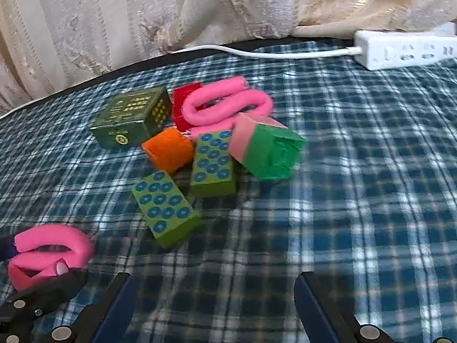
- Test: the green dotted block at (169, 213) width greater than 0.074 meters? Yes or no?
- no
